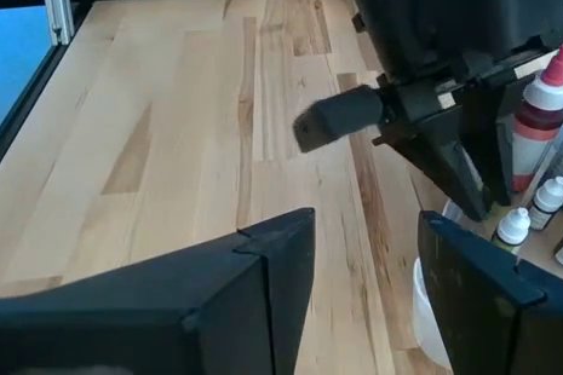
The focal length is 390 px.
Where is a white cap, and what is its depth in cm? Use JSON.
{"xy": [516, 223], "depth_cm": 24.2}
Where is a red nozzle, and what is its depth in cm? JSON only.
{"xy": [553, 78], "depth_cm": 23.6}
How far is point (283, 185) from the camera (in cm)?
32.1
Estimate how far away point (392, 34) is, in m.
0.20
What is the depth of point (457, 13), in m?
0.17
